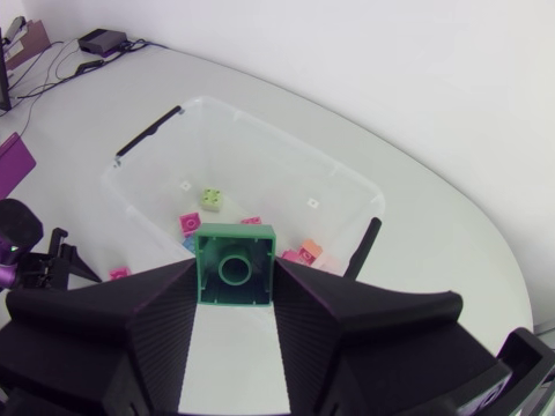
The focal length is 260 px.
[request] Tell me the distance between the camera and the spot at (312, 209).
[reply] 355 mm
[request] Does the container located at (260, 128) sit beyond the 200 mm mark from the camera? Answer yes or no.
[reply] yes
[request] The spot at (81, 138) and the container located at (260, 128): distance?
[reply] 482 mm
[request] What is the Euclidean distance between the spot at (427, 103) and the spot at (66, 146)?
[reply] 831 mm
[request] Looking at this photo, is the spot at (349, 10) or the spot at (66, 146) farther from where the picture was taken?
[reply] the spot at (66, 146)
[request] In this picture, how far from the camera is the spot at (427, 103)?
[reply] 464 mm
